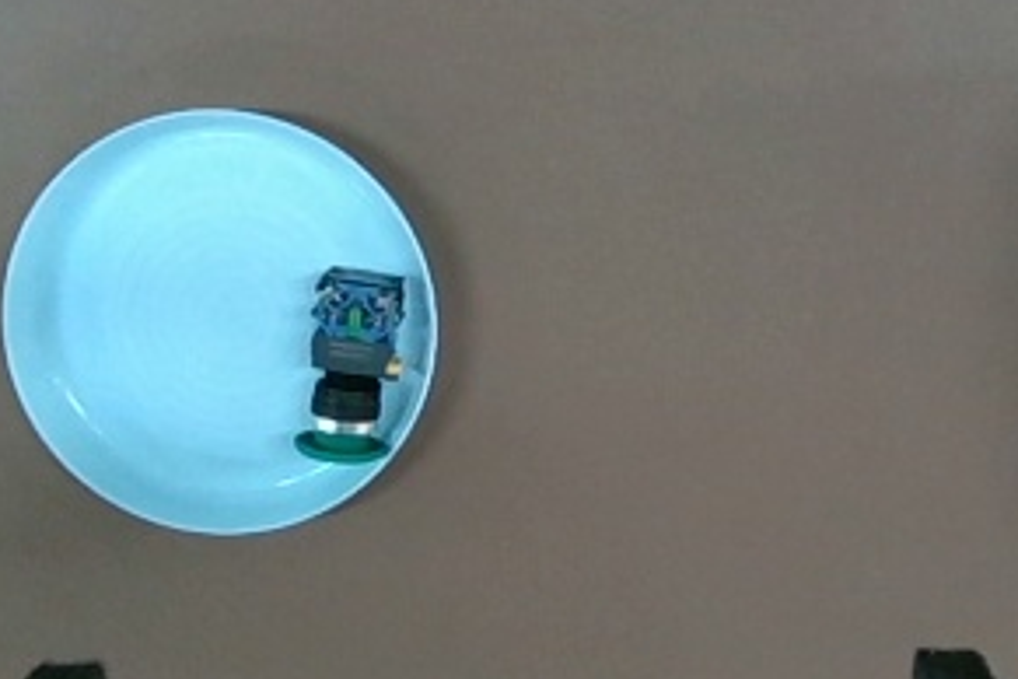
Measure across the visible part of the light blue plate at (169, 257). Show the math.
Physical size: about 18.4 cm
Edge pixels: (220, 110), (220, 530)
Size in the image = 530 - 110 = 420 px
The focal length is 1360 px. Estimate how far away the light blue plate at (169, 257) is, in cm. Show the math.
Distance from the camera = focal length * physical size / size in the image = 1360 * 18.4 / 420 = 59.6 cm
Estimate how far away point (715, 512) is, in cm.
60.5
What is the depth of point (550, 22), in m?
0.579
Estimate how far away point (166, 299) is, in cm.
59.1
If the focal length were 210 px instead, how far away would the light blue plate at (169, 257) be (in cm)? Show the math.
Distance from the camera = focal length * physical size / size in the image = 210 * 18.4 / 420 = 9.2 cm
